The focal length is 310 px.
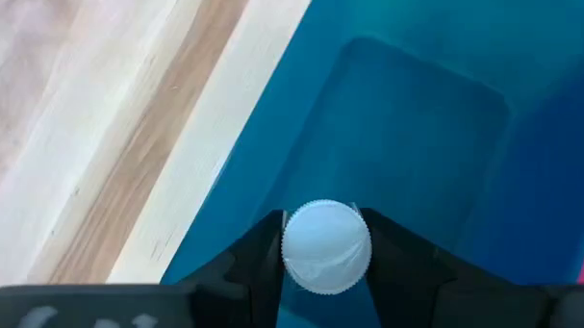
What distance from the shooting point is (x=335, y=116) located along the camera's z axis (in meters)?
0.19

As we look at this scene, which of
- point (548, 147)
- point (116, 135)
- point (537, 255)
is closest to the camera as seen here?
point (537, 255)

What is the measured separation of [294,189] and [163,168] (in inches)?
3.14

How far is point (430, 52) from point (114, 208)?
0.684 ft

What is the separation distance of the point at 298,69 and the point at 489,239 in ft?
0.43

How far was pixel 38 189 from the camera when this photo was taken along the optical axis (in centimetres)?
18.7

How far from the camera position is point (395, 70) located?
0.19 meters

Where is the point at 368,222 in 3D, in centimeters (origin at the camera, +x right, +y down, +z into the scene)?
(2.3, 1.8, 9.3)

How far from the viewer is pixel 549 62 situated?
15.2 centimetres

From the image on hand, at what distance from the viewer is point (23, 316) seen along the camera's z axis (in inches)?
1.43

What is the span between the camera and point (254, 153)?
0.13 m

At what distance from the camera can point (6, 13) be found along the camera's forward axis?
0.21 m

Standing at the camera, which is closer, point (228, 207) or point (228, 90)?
point (228, 207)

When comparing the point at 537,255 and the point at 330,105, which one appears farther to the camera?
the point at 330,105

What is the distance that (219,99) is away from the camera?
0.626 ft

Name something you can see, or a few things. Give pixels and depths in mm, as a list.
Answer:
- blue bin (415, 117): 184 mm
- white-capped bottle (326, 247): 87 mm

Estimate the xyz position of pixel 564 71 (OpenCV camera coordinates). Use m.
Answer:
(0.132, -0.045, 0.150)

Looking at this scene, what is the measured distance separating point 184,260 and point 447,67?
0.18 m
